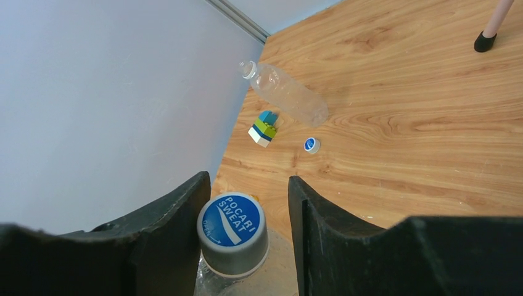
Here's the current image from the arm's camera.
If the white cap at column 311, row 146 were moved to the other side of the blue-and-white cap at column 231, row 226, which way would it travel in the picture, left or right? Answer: left
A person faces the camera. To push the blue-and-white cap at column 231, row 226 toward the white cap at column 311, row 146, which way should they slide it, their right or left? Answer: left
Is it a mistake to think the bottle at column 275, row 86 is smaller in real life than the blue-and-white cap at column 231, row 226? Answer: yes
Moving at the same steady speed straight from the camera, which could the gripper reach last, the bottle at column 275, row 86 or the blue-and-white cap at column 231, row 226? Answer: the bottle
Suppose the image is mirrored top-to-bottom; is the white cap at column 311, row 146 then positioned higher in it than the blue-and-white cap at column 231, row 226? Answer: no
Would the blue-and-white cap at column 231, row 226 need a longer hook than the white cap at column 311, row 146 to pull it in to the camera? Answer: no
